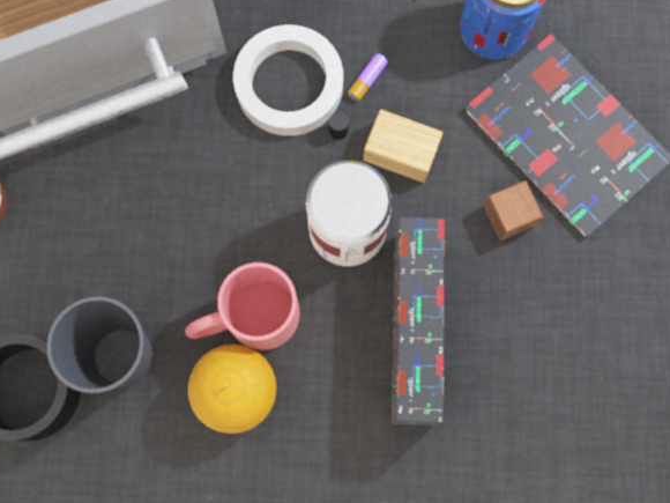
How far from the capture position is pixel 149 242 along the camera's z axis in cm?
93.4

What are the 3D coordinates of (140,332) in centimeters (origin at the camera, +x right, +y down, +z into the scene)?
(-16.3, 6.8, 80.9)

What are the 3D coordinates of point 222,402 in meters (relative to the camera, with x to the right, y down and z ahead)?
(-0.097, 0.130, 0.833)

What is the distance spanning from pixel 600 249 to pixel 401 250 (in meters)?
0.215

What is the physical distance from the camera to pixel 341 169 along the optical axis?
32.83 inches

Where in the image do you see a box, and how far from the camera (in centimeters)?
[418, 322], 83.8 centimeters

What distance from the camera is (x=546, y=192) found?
93.1cm

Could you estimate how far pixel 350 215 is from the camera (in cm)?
82.5

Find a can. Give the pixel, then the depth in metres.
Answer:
(348,212), 0.826 metres

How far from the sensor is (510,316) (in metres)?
0.918

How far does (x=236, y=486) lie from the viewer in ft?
2.909

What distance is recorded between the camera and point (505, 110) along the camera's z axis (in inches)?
37.32

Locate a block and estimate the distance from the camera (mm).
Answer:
(402, 146), 914 mm

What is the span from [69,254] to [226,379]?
0.217 m

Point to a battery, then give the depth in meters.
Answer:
[367,78], 0.953 meters

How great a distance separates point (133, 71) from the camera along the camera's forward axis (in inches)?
23.78
